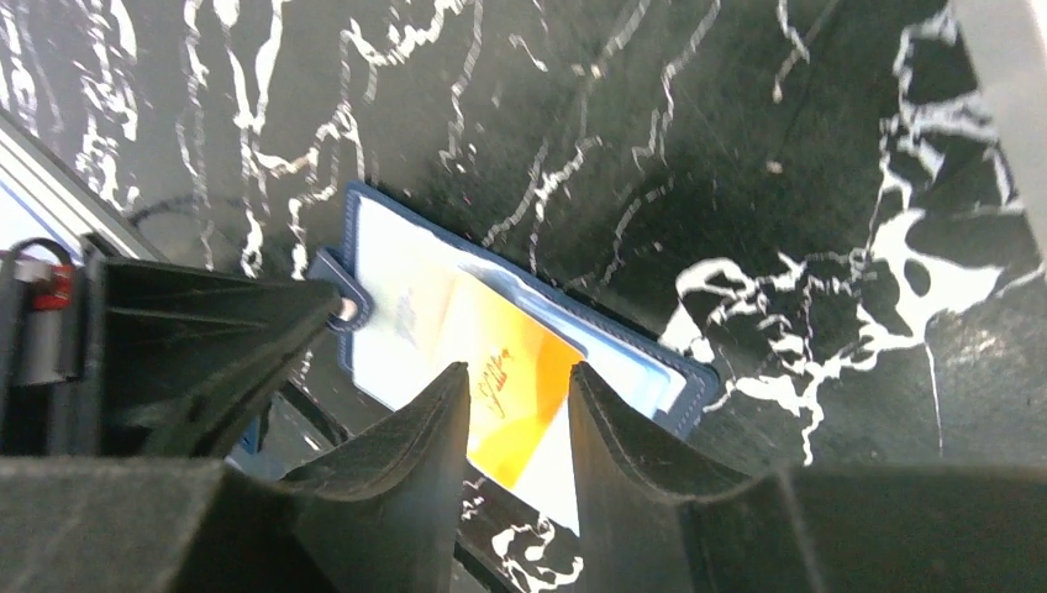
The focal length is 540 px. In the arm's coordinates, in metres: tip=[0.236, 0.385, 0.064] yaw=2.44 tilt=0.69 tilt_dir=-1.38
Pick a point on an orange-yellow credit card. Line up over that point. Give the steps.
Orange-yellow credit card: at (521, 358)
Spot straight below the gripper: (567, 306)
Gap right in the picture ≈ -0.015 m
Gap up in the picture ≈ -0.024 m
Picture right, in the arm's axes = (cos(yaw), sin(yaw)) = (cos(2.44), sin(2.44)) = (-0.764, 0.645)
Picture up, in the arm's axes = (-sin(yaw), cos(yaw)) = (-0.645, -0.764)
Move = gap right · picture right + gap up · picture up = -0.015 · (-0.764, 0.645) + (-0.024) · (-0.645, -0.764) = (0.027, 0.009) m
Goal = tip + move = (0.236, 0.385) + (0.027, 0.009) = (0.263, 0.394) m
Distance to move = √(0.027² + 0.009²) = 0.028 m
Already lined up (within 0.02 m)? 0.028 ≥ 0.02, so no
